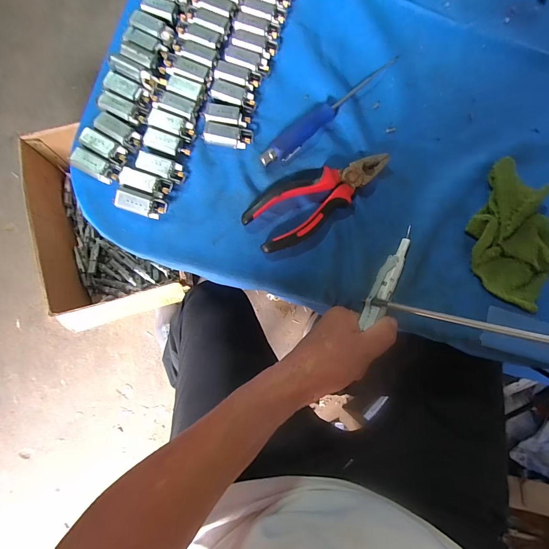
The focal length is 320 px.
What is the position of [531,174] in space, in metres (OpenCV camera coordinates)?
(0.281, -0.109, 0.355)

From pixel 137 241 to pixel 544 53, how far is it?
0.501 m

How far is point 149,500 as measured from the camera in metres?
0.226

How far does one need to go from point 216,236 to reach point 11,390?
89.9 centimetres

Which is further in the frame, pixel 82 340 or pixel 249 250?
pixel 82 340

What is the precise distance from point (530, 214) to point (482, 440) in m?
0.306

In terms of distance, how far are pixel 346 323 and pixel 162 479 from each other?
0.189 meters

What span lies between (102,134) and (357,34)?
0.291 meters

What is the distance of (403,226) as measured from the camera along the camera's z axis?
33.0 centimetres

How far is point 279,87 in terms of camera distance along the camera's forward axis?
344 mm

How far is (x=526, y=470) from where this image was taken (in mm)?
792

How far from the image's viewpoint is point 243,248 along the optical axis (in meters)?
0.321

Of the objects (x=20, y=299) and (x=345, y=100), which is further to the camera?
(x=20, y=299)

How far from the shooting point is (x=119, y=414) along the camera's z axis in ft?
2.903

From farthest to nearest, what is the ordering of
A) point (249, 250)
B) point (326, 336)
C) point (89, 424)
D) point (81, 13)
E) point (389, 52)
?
point (81, 13) → point (89, 424) → point (389, 52) → point (249, 250) → point (326, 336)

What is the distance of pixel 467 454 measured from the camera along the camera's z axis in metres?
0.439

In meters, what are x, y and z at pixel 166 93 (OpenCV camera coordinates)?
(-0.107, -0.180, 0.322)

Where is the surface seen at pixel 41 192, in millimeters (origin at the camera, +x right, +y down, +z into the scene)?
(-539, -190, 750)

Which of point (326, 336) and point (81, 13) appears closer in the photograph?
point (326, 336)

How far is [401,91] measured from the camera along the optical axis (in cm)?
35.4

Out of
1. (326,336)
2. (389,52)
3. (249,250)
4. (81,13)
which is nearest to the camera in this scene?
(326,336)

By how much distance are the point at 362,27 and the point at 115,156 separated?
301 mm

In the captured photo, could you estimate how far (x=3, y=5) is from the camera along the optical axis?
1023 millimetres
